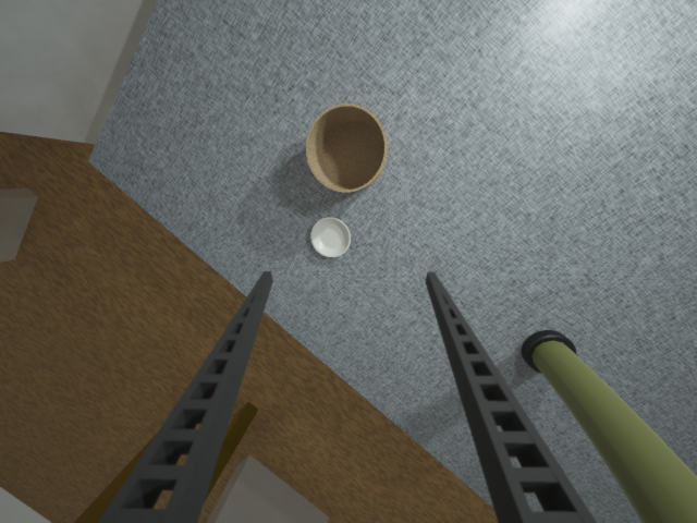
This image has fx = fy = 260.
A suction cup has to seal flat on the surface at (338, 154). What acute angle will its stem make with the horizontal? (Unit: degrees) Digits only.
90

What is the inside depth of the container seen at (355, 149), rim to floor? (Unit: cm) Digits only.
8.7

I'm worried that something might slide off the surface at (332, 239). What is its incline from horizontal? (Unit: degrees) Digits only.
0

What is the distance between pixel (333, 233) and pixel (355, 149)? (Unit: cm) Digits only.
16.0

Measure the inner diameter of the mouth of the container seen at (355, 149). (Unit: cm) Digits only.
11.6

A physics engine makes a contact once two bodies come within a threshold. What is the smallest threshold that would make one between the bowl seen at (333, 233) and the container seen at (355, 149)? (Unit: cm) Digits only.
5.5

